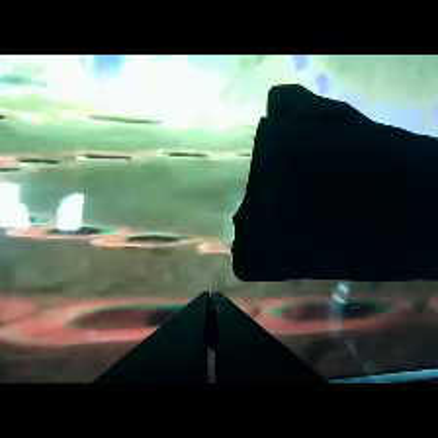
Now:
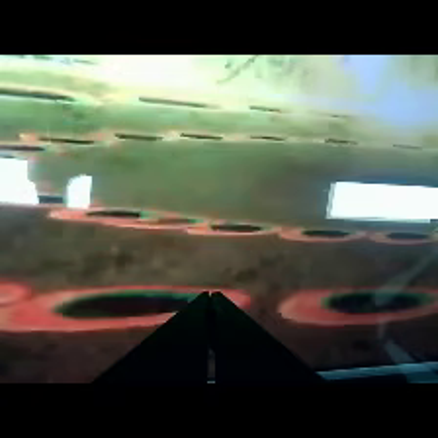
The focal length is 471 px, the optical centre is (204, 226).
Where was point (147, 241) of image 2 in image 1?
[138, 258]
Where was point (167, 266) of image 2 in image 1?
[158, 282]
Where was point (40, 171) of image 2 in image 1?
[30, 193]
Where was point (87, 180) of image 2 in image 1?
[77, 200]
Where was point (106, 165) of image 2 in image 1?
[96, 185]
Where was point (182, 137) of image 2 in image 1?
[169, 156]
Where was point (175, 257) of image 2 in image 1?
[166, 272]
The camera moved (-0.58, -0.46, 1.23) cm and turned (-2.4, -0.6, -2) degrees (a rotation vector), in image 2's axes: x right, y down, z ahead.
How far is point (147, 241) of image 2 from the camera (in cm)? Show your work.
Match in image 1: (138, 258)
Lens distortion: small
Corrected for the turn = (138, 258) rotated by (2.4, 0.6, 2) degrees = (142, 236)
Disparity in x = 142 - 147 = -5 px, too small to triangulate
Depth by eye ~ 45.4 cm
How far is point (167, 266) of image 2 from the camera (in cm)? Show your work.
Match in image 1: (158, 282)
Lens distortion: small
Corrected for the turn = (158, 282) rotated by (2.4, 0.6, 2) degrees = (162, 260)
Disparity in y = 260 - 266 = -6 px, too small to triangulate
Depth by eye ~ 46.6 cm
